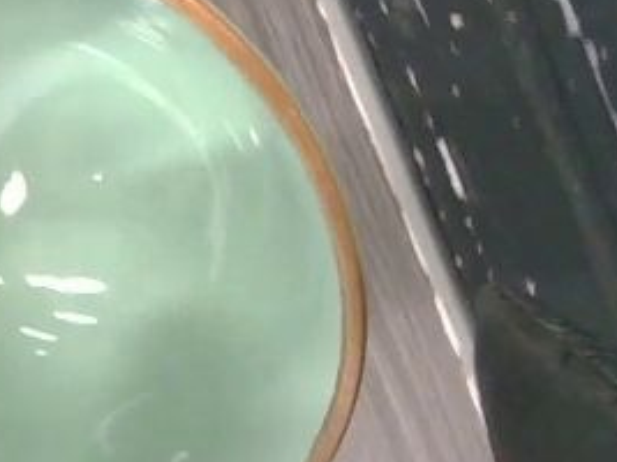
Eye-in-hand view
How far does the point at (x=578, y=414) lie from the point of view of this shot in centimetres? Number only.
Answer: 11.1
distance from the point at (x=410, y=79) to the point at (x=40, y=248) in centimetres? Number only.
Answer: 13.6
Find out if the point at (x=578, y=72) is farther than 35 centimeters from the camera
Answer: no
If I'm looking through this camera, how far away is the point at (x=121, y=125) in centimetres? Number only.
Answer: 17.1
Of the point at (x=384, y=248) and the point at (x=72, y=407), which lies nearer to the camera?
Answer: point at (x=72, y=407)
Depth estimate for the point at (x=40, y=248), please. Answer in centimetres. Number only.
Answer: 18.9
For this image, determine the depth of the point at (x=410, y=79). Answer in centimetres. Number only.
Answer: 28.8
